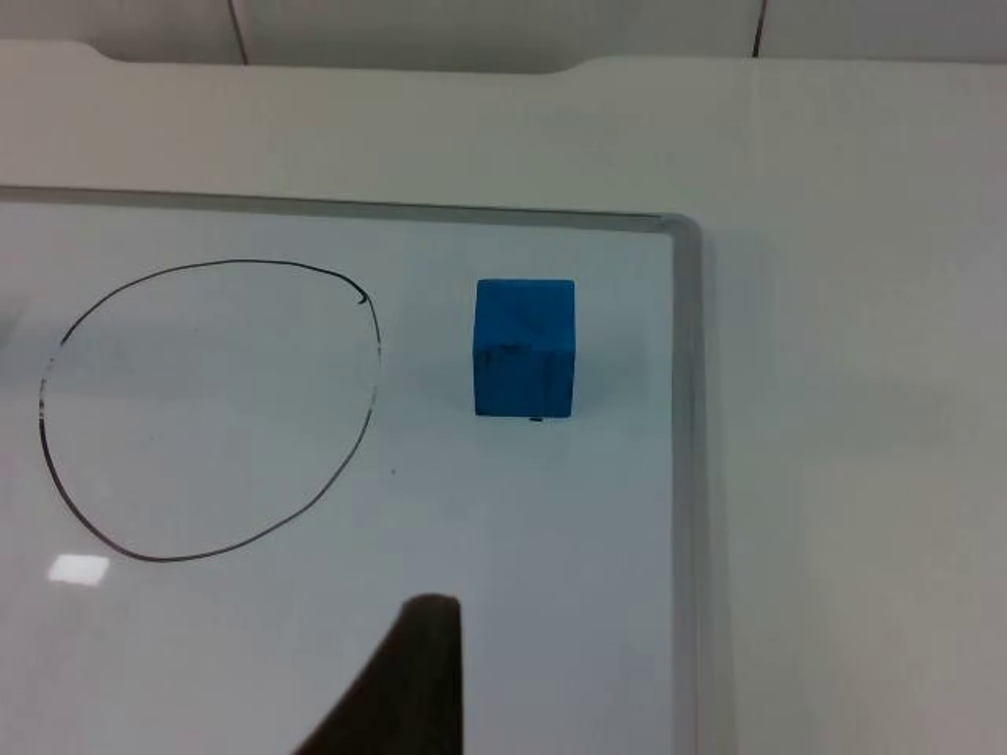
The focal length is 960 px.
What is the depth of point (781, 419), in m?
0.49
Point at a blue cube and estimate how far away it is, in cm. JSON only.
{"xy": [526, 338], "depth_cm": 45.7}
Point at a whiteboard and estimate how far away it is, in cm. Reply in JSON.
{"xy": [211, 397], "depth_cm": 51.0}
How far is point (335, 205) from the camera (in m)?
0.61
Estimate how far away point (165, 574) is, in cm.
44.1
